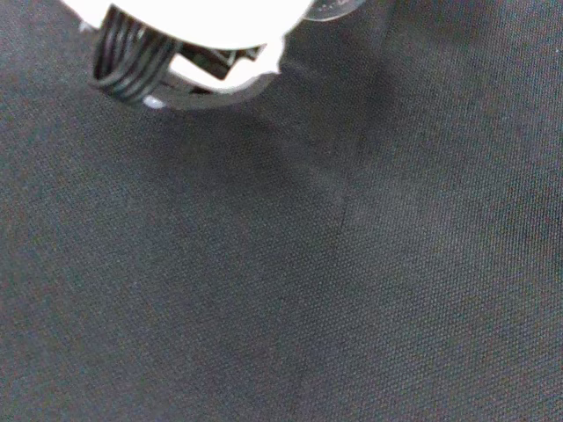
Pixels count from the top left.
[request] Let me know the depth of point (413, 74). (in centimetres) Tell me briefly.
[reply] In this image, the depth of point (413, 74) is roughly 15 centimetres.
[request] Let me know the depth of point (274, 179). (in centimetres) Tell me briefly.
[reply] In this image, the depth of point (274, 179) is roughly 13 centimetres.
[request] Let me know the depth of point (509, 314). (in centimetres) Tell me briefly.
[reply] In this image, the depth of point (509, 314) is roughly 12 centimetres.
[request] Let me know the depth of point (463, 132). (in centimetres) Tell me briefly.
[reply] In this image, the depth of point (463, 132) is roughly 14 centimetres.
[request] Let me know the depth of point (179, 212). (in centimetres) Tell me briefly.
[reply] In this image, the depth of point (179, 212) is roughly 13 centimetres.
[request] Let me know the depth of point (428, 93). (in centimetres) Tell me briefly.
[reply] In this image, the depth of point (428, 93) is roughly 14 centimetres.
